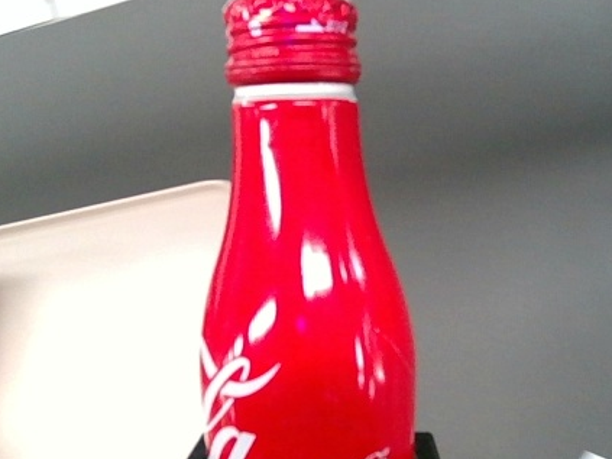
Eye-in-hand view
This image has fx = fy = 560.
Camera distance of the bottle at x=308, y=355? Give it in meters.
Estimated at 0.101 m.
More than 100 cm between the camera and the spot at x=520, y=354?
no
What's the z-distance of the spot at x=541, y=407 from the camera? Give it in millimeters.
It's 378 mm away.
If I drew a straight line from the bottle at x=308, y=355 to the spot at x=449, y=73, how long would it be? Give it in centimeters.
Approximately 35.0 cm.
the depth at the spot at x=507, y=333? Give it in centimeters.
About 38.6 cm from the camera.
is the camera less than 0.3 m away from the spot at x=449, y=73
no
